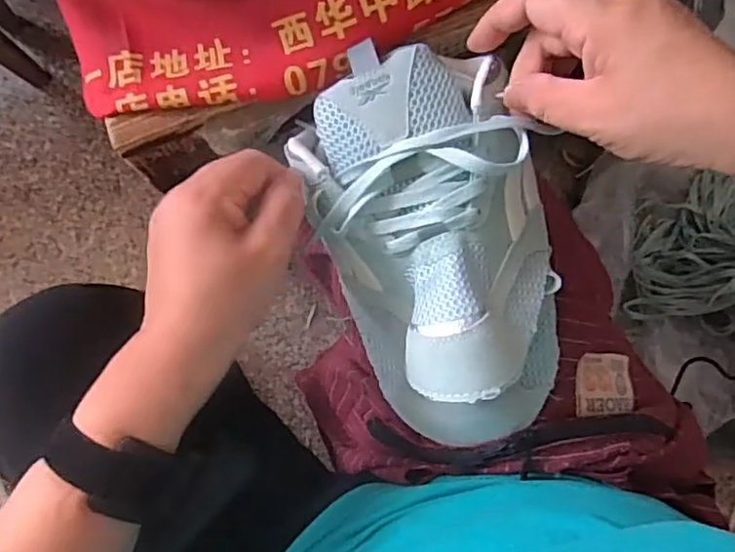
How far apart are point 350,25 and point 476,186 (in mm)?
120

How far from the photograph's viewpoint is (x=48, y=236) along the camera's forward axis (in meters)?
0.827

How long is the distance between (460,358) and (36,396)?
0.274m

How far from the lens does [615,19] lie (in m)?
0.259

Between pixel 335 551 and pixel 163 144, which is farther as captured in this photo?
pixel 163 144

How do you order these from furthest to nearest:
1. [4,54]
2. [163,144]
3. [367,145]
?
[4,54], [163,144], [367,145]

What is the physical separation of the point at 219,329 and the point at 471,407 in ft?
0.499

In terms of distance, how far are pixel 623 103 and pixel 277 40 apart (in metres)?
0.201

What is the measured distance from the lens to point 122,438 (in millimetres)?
280

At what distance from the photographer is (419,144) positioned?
31.6 centimetres

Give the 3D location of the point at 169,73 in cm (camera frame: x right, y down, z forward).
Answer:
(-11.8, -12.1, 36.0)

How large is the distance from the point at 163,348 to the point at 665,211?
2.204 ft

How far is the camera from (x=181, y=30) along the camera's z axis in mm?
367

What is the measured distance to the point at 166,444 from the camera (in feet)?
0.969

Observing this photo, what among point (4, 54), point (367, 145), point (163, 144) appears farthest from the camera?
point (4, 54)

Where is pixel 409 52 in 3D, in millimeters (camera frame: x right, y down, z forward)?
(23, -121, 328)

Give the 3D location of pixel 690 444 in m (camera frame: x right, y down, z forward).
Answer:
(0.212, 0.110, 0.396)

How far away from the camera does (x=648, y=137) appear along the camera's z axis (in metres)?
0.263

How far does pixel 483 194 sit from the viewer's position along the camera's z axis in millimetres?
325

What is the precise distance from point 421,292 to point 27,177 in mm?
719

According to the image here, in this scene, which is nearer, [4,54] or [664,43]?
[664,43]

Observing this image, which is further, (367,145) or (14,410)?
(14,410)

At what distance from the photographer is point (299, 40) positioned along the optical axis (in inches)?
13.95
